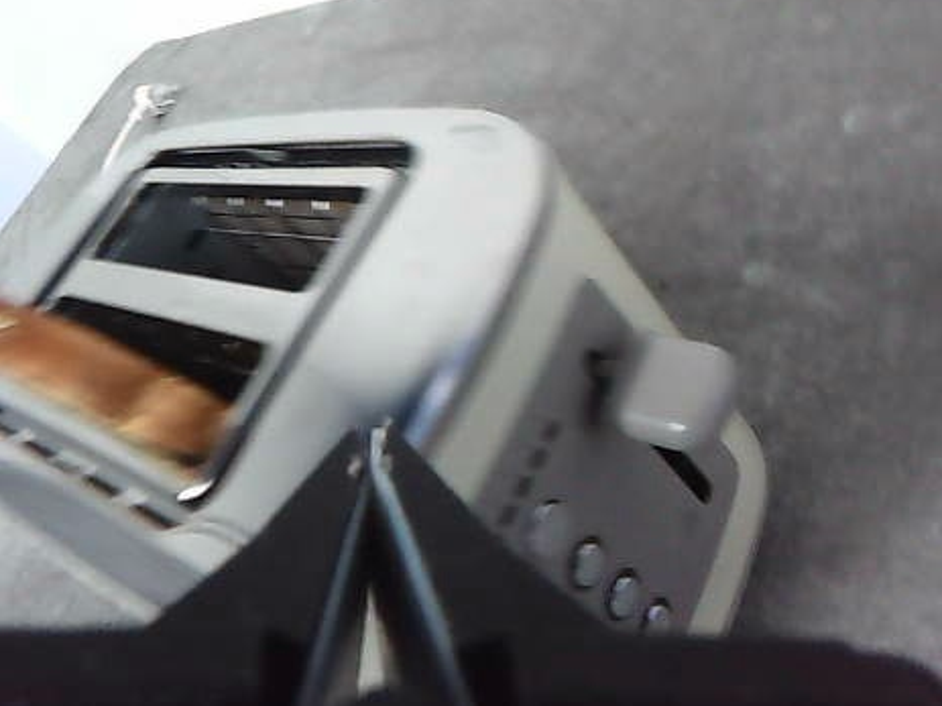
- How much jaw opening does the lever require, in m? Answer in JSON.
- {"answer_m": 0.03}
- how far away is the lever from the camera in this shot
(Unit: m) Answer in JSON.
- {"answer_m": 0.21}
